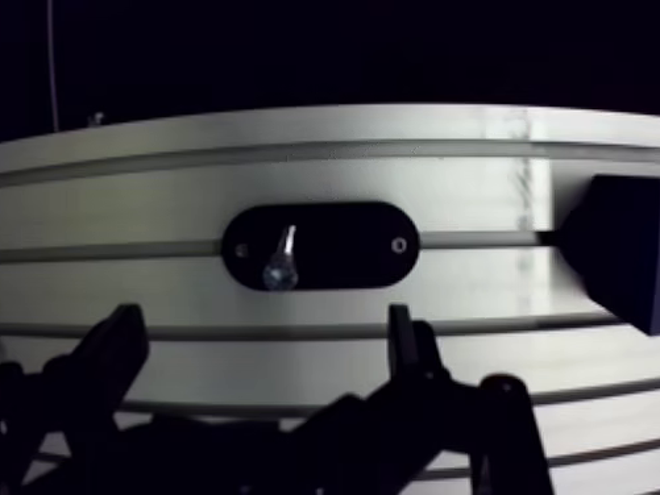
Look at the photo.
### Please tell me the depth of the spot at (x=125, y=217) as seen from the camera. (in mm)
It's roughly 275 mm from the lens.

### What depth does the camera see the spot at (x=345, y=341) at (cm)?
Approximately 28.0 cm.

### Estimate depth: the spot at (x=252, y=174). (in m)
0.268 m from the camera.

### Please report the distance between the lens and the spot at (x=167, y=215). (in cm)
The depth is 27.3 cm.

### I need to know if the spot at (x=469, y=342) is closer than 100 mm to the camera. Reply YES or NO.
NO

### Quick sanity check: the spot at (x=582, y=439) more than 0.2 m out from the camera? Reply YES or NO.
YES

